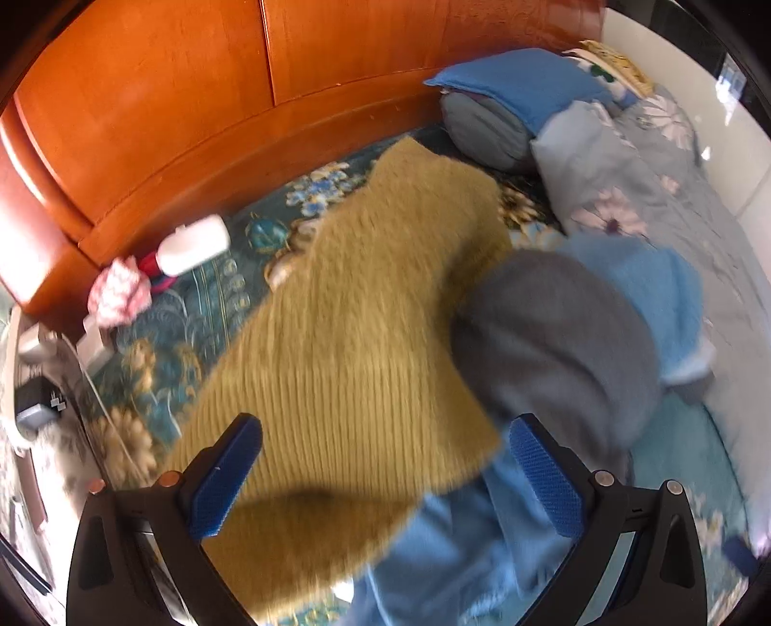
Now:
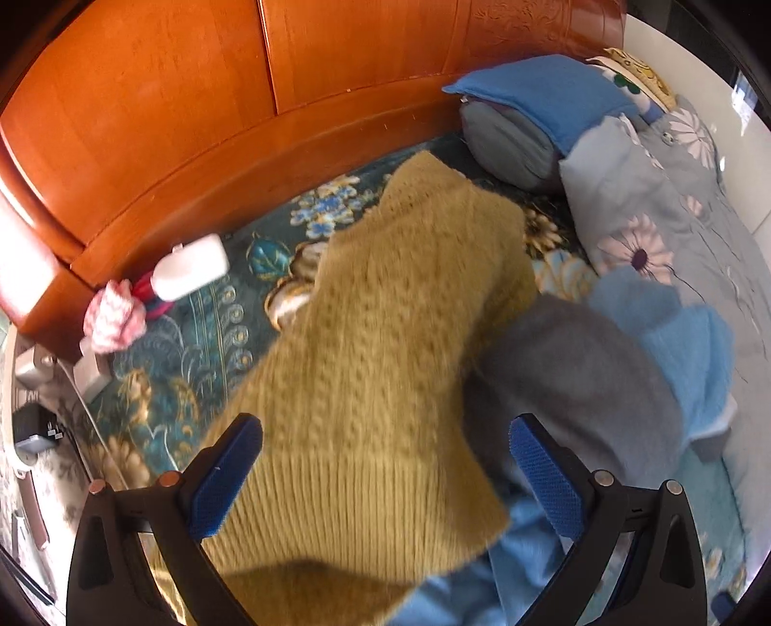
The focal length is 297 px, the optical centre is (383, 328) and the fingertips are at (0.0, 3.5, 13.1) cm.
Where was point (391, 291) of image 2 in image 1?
[381, 229]
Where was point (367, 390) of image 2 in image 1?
[364, 308]
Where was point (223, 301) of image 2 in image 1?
[225, 273]
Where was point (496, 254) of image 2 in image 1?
[470, 208]
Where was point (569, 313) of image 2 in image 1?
[541, 259]
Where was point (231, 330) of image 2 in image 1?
[233, 298]
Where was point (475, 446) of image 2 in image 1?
[462, 372]
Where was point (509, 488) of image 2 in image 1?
[499, 413]
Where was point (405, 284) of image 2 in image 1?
[392, 225]
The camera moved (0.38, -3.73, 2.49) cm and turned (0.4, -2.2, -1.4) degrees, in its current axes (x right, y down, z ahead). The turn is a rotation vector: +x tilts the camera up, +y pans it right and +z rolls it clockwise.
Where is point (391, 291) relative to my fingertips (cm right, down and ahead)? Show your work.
In image 1: (381, 229)
Lens distortion: too large to triangulate
Estimated depth ≈ 13.6 cm
Right of the camera = (x - centre x) × depth / focal length = (391 - 383) × 13.6 / 297 = 0.4 cm
Down from the camera = (y - centre y) × depth / focal length = (291 - 328) × 13.6 / 297 = -1.7 cm
Offset = (right, down, depth) - fingertips = (0.4, -1.7, 13.6) - (0.0, 3.5, 13.1) = (0.4, -5.2, 0.5) cm
Between the fingers? no
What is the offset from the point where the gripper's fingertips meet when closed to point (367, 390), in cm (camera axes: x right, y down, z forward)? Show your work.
In image 1: (364, 308)
Lens distortion: small
With the camera's turn undone = (364, 308) rotated by (-0.4, 2.2, 1.4) degrees = (376, 310)
Parallax in y = 310 - 390 = -80 px
Pixels from centre = 310 - 328 = -18 px
Depth = (focal length × move down - pixels from centre × move ahead) / parallax = (297 × (-3.73) - (-18) × 2.49) / (-80) = (-1107.81 - (-44.82)) / (-80) = -1062.99 / (-80) = 13.3 cm
Right of the camera = (x - centre x) × depth / focal length = (367 - 383) × 13.3 / 297 = -0.7 cm
Down from the camera = (y - centre y) × depth / focal length = (390 - 328) × 13.3 / 297 = 2.8 cm
Offset = (right, down, depth) - fingertips = (-0.7, 2.8, 13.3) - (0.0, 3.5, 13.1) = (-0.7, -0.7, 0.2) cm
Between the fingers? maybe
